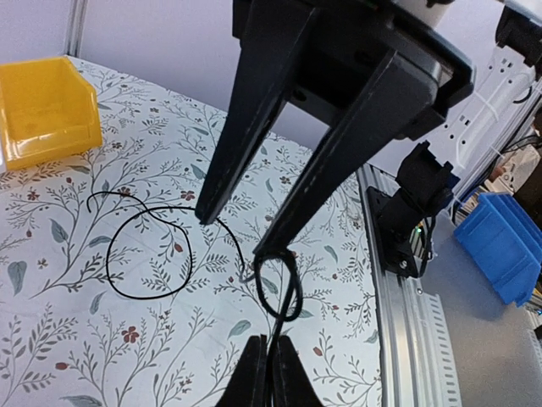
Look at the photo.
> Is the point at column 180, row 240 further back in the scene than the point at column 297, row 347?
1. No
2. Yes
2
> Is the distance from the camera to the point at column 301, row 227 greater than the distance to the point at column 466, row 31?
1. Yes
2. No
2
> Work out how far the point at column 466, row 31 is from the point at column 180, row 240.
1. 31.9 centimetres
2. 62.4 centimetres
2
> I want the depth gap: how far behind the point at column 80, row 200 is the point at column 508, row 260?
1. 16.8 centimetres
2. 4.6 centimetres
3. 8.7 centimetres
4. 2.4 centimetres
1
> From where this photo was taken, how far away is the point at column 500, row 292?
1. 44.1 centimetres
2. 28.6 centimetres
1
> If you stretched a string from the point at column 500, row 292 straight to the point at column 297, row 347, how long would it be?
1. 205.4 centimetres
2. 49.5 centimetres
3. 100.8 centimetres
2
